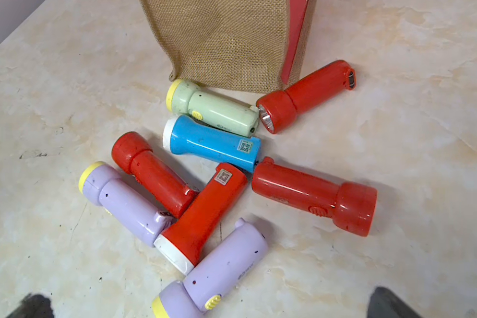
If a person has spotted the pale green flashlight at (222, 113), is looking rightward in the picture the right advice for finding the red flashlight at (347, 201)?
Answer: yes
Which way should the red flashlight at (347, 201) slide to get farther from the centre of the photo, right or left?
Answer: right
